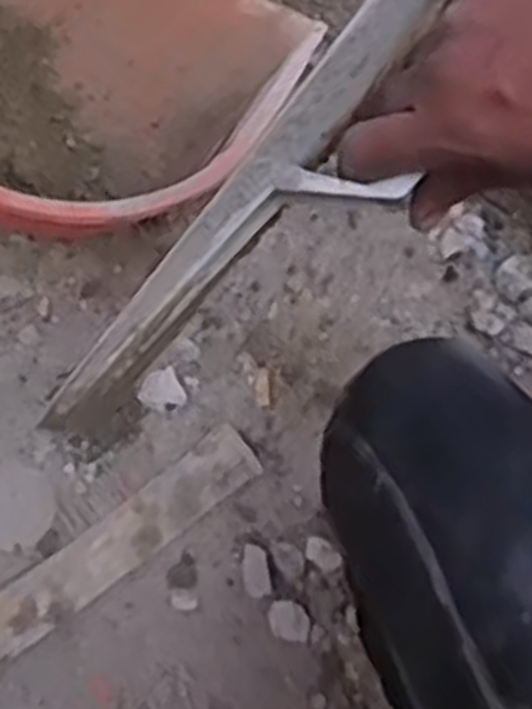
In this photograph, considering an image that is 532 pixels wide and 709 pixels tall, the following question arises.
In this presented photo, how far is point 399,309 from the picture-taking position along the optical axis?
970mm

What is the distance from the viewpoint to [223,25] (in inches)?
39.01

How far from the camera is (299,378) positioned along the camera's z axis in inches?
36.60

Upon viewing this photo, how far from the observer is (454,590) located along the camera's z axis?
1.906ft

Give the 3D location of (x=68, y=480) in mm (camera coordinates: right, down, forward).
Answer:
(-167, 103, 851)

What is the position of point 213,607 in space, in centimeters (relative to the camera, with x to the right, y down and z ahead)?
(-4.5, 19.9, 84.9)

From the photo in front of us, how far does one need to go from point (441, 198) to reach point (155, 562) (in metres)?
0.498

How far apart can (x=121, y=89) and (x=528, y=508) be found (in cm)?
58.8

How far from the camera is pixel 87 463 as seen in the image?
0.857 metres

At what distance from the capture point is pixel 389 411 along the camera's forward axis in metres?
0.649

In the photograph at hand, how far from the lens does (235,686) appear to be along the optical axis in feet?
2.746

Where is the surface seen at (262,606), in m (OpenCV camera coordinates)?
(-0.007, 0.199, 0.858)

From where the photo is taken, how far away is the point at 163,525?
33.69 inches

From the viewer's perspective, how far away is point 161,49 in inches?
38.82
